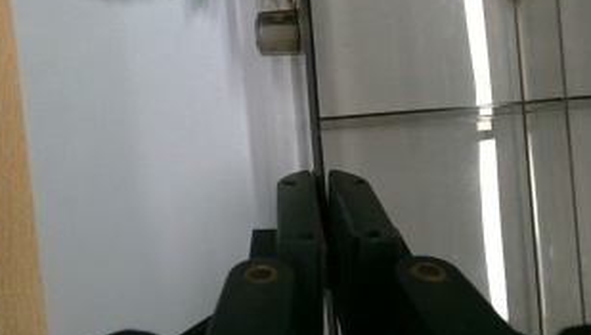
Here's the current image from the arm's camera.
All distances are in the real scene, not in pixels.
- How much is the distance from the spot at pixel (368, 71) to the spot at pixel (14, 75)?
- Approx. 4.5 in.
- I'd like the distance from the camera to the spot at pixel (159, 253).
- Approx. 4.7 in.
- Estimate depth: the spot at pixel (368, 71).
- Approx. 4.9 in.
